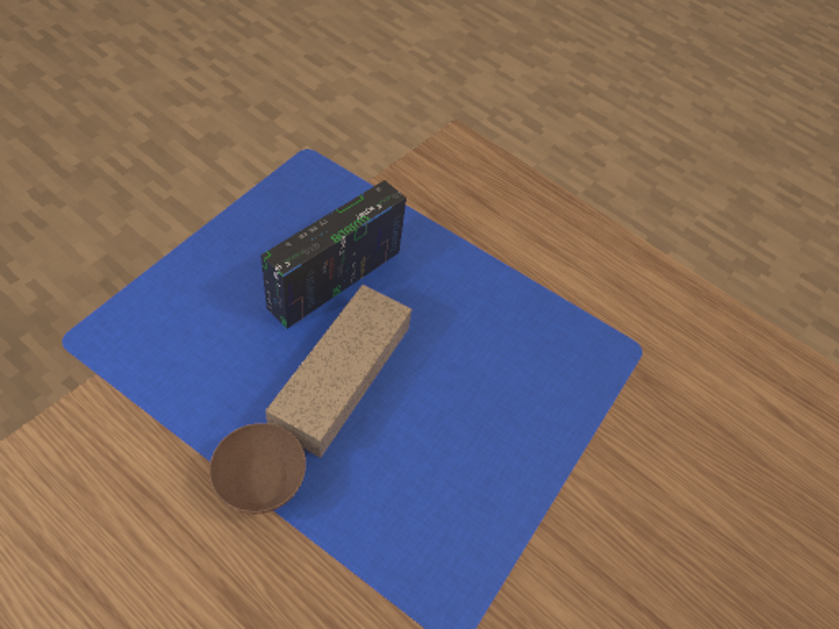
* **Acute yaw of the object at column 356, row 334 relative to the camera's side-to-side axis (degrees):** 62
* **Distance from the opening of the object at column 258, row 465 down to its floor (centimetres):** 3
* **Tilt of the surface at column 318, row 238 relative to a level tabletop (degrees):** 0
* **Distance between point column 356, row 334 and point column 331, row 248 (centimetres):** 9
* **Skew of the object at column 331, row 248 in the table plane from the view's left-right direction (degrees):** 45
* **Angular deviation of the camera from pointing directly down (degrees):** 36
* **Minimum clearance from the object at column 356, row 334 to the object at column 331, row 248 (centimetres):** 3
